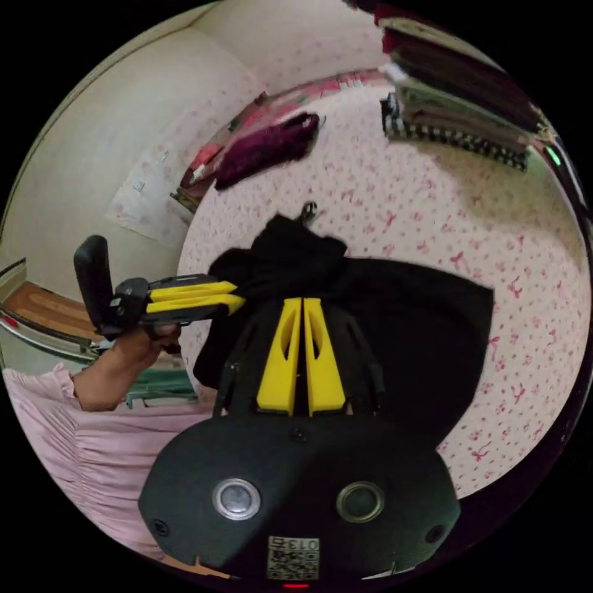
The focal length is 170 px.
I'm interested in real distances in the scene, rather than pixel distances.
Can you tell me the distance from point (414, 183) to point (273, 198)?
0.332 m

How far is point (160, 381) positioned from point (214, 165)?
1.720 m

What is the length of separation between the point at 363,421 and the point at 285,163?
602mm

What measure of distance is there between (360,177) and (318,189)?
0.316 feet

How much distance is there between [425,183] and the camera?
226mm

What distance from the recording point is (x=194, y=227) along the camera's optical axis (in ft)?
2.077

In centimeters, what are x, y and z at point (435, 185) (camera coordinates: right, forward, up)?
(25.4, 21.5, 21.3)

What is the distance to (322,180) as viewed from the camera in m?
0.343

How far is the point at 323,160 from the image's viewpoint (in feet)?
1.184

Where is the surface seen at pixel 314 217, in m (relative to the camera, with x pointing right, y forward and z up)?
(0.033, 0.325, 0.169)

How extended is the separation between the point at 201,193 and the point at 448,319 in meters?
2.118

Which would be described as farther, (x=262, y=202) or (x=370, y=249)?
(x=262, y=202)

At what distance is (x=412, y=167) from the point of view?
0.798 ft

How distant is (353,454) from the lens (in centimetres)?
3.9

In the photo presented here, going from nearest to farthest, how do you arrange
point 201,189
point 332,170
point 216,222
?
point 332,170 < point 216,222 < point 201,189

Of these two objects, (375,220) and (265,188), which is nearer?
(375,220)

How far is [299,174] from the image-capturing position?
388 mm

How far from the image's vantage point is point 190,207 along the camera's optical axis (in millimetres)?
1436

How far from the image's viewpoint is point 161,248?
5.163 ft

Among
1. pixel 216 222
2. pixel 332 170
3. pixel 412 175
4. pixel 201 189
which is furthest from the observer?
pixel 201 189

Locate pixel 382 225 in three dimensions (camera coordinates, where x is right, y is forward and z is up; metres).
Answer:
(0.140, 0.254, 0.126)

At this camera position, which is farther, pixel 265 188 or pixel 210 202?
pixel 210 202

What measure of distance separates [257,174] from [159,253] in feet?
5.985
